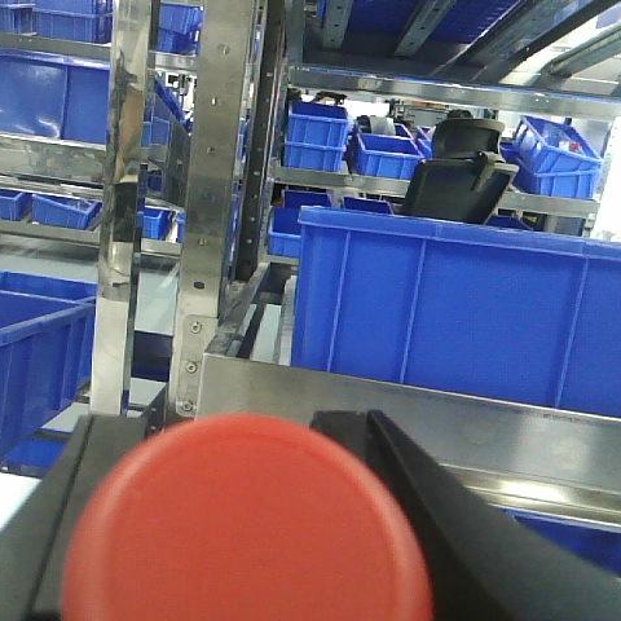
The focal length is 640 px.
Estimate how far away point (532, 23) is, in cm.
102.6
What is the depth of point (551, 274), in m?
0.557
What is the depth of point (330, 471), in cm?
7.9
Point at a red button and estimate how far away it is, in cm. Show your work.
Location: (233, 518)
Edges: (82, 518), (404, 518)
Apparent size = 404 - 82 = 322 px
Real size ≈ 3.8 cm
Distance from the camera = focal length * real size / apparent size = 640 * 3.8 / 322 = 7.6 cm
